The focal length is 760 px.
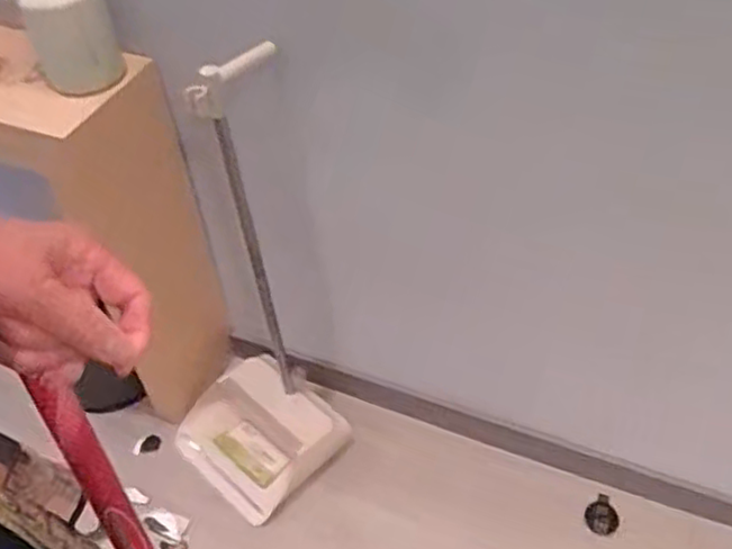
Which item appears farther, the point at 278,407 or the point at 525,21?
the point at 278,407

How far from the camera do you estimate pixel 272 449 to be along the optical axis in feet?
4.709

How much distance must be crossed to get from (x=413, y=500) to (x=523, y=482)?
7.95 inches

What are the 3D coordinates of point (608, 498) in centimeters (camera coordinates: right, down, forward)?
(42.8, 39.6, 134.3)

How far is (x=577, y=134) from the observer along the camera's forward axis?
0.646 m

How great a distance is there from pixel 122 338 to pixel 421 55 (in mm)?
385

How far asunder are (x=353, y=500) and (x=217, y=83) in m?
0.792

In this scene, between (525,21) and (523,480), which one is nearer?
(525,21)

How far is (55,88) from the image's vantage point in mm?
1074

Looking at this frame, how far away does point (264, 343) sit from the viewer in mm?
1537

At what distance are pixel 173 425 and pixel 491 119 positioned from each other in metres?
1.017

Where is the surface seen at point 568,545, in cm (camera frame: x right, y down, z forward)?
(34.7, 46.3, 130.6)

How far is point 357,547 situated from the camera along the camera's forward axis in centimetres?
132.0

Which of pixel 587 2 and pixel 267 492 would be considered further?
pixel 267 492

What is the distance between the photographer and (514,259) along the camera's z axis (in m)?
0.877

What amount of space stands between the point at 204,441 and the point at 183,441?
0.129ft

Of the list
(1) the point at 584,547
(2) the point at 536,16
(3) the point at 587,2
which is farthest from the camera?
(1) the point at 584,547

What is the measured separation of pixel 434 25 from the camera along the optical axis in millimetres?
611

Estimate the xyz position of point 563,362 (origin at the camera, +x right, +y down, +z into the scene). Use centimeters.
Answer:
(27.0, 12.0, 103.9)

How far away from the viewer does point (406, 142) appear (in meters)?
0.797

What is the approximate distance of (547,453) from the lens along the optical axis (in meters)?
1.384

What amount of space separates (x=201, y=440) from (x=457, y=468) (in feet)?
1.593

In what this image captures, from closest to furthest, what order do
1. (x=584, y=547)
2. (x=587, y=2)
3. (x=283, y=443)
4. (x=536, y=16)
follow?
(x=587, y=2) < (x=536, y=16) < (x=584, y=547) < (x=283, y=443)
